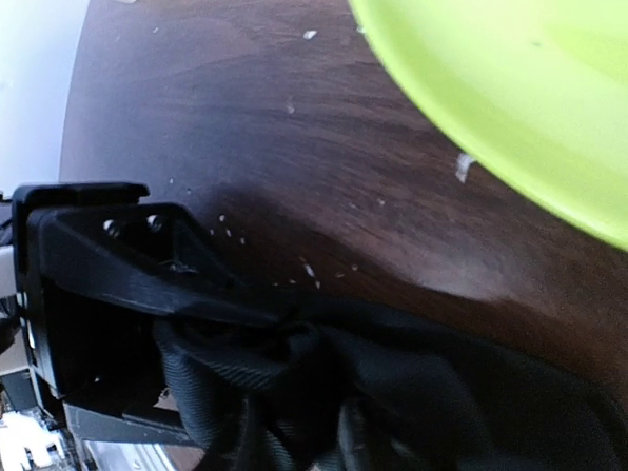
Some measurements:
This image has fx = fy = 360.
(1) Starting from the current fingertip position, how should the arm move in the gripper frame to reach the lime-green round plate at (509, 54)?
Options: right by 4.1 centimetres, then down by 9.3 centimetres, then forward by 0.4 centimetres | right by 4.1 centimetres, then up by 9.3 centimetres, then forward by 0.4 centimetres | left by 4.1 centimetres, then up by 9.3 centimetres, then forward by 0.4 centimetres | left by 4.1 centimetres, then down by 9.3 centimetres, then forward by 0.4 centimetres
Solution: right by 4.1 centimetres, then up by 9.3 centimetres, then forward by 0.4 centimetres
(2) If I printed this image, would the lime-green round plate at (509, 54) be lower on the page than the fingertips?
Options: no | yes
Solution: no
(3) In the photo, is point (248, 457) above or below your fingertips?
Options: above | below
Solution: below
